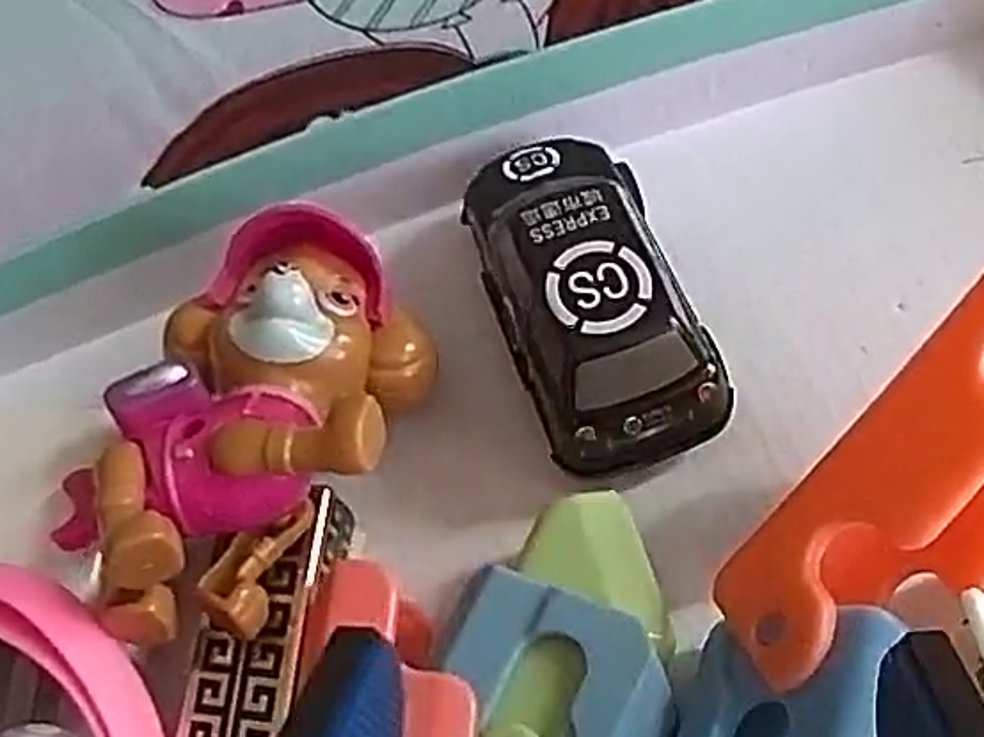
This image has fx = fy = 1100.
### how far away is the black toy car from the camera in this shot
Give it in centimetres. No need to be exact. Use a full sentence.
In this image, the depth of the black toy car is roughly 18 cm.

### For my lab report, what is the width of the black toy car? Give it in centimetres. No need to be exact. Use a full sentence.
For the black toy car, the width is 3 cm.

### Compute the depth of the orange clip near 940,478 in camera coordinates. Give it in centimetres. No need to be exact. Use a full sentence.
In this image, the depth of the orange clip near 940,478 is roughly 14 cm.

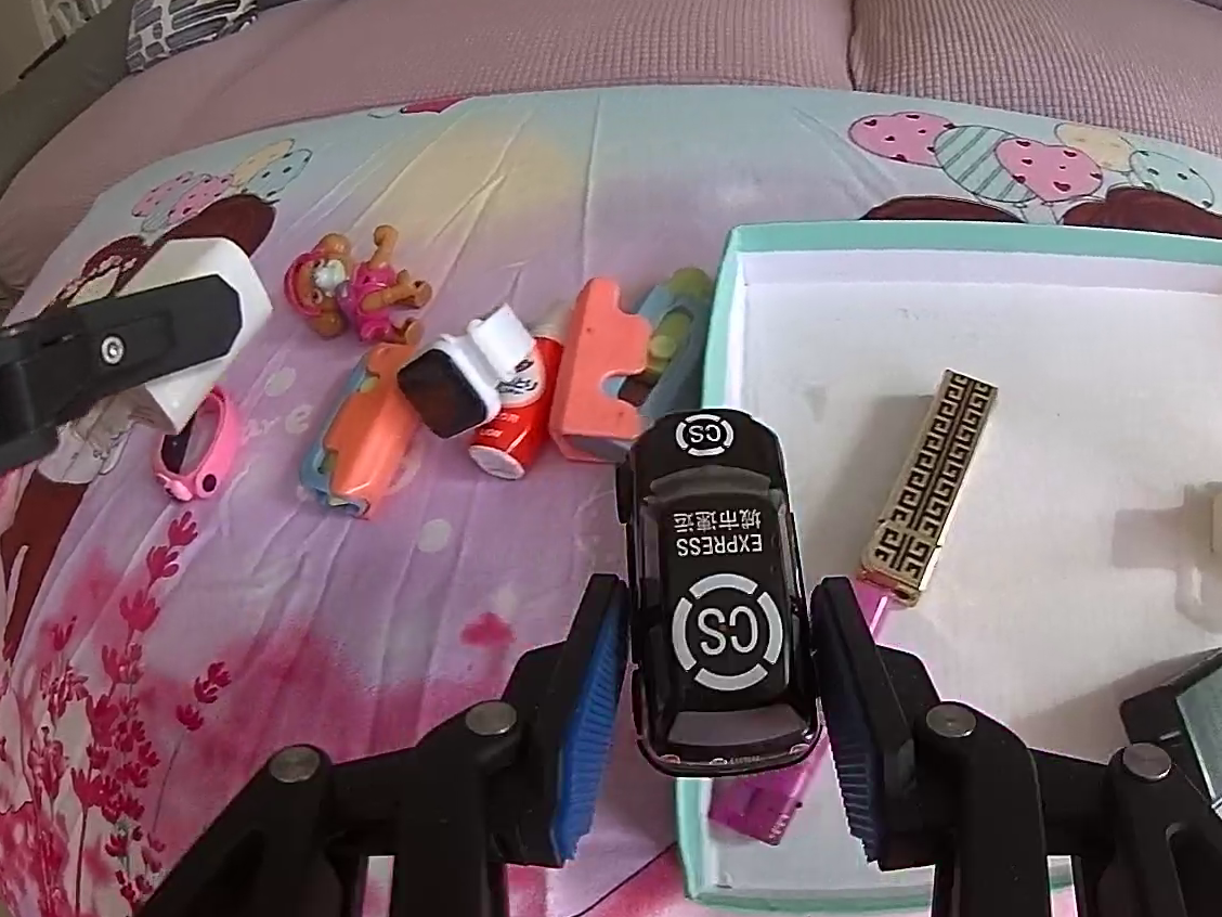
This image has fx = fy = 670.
### how far away is the black toy car from the camera in this shot
Give it in centimetres. No need to be exact. Use a full sentence.
In this image, the depth of the black toy car is roughly 11 cm.

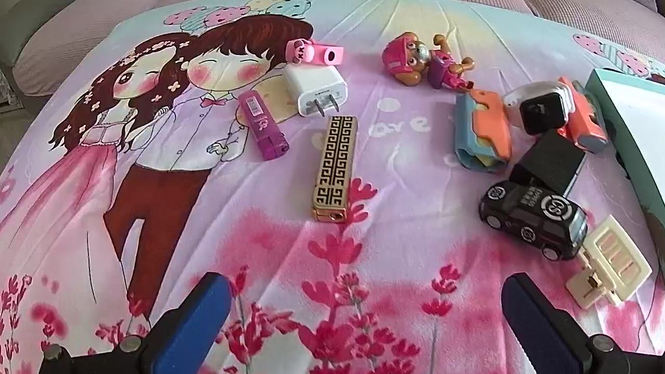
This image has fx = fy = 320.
### how far away is the white charger from the camera in this shot
Give it in centimetres. No need to be exact. Use a full sentence.
In this image, the depth of the white charger is roughly 23 cm.

